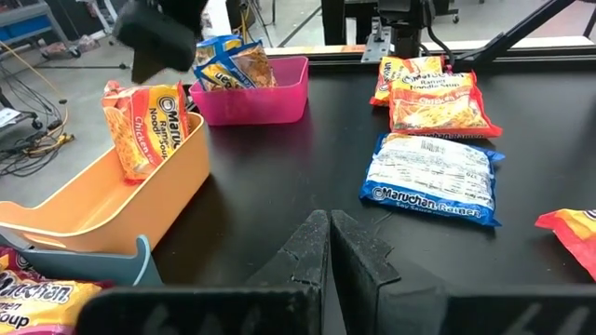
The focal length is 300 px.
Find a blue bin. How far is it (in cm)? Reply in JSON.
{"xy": [59, 266], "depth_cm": 26.8}
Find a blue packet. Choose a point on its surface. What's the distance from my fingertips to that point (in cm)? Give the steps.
Where the fingertips would meet: at (328, 223), depth: about 11.0 cm
Blue packet: at (429, 172), depth: about 32.5 cm
Ahead = object depth - fingertip depth = 32.5 - 11.0 = 21.5 cm
Right of the fingertips: about 12.9 cm
Down from the fingertips: about -1.6 cm
Total distance = sqrt(ahead^2 + right^2 + down^2) = sqrt(21.5^2 + 12.9^2 + (-1.6)^2) = 25.1 cm
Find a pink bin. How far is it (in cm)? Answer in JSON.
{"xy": [255, 106], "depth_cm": 47.9}
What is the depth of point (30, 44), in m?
3.995
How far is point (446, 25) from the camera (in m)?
3.123
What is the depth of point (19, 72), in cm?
364.9
